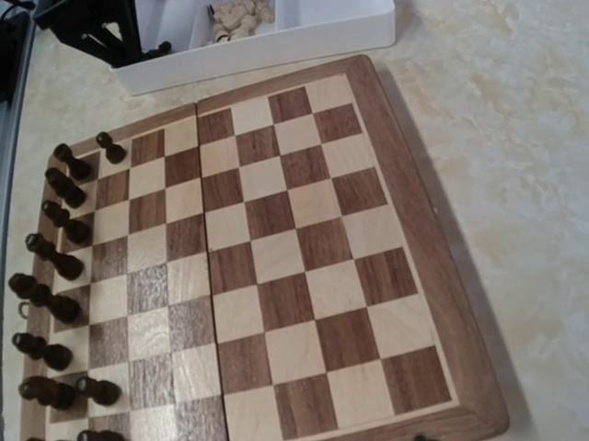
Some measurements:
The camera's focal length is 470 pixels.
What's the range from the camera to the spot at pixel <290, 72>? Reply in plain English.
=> The distance between the lens and the spot at pixel <290, 72> is 40.5 centimeters.
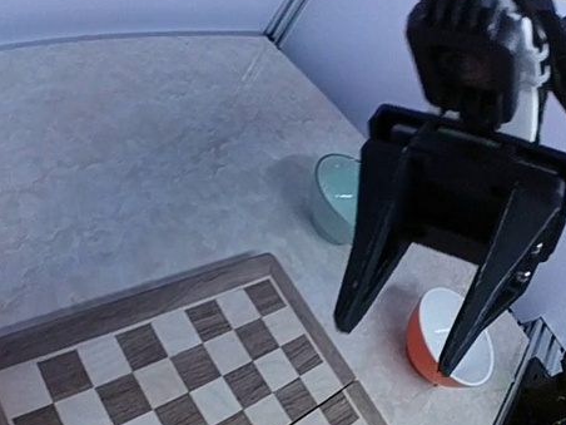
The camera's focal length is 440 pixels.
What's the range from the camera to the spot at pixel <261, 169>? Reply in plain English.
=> The distance between the lens and the spot at pixel <261, 169> is 53.2 centimeters.
